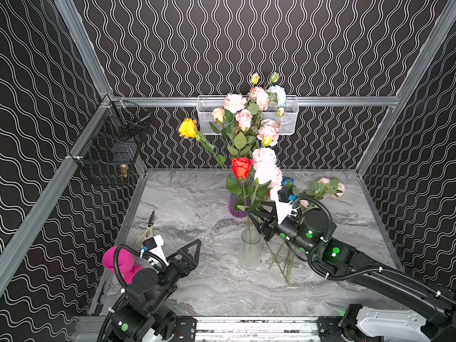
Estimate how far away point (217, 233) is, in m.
0.988
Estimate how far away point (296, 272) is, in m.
0.886
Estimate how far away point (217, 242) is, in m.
0.961
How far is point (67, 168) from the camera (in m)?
0.683
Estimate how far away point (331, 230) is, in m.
0.488
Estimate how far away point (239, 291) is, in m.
0.839
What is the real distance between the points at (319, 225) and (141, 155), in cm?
100.8
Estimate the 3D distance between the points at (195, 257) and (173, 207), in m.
0.488
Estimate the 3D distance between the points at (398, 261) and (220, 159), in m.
0.854
